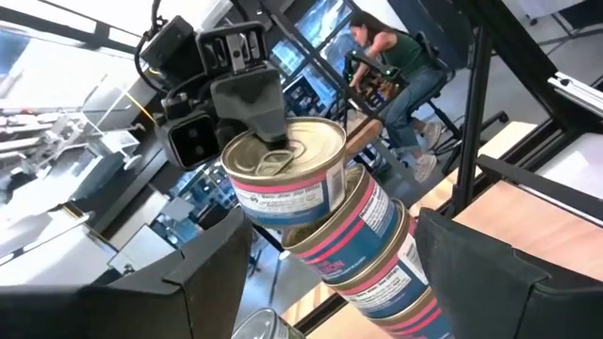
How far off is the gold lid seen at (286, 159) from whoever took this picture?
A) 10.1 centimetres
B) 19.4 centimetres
B)
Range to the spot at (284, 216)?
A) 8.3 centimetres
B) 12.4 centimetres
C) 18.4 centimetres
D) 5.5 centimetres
C)
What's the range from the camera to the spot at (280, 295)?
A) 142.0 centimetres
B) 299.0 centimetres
B)
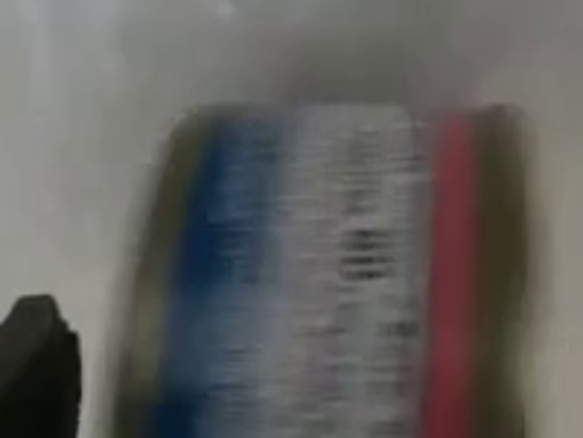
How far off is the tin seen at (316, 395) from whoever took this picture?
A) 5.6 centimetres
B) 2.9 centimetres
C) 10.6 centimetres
C)
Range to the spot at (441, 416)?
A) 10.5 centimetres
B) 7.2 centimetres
A)
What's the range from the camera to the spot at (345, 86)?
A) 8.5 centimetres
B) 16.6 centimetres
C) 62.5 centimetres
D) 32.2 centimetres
B)
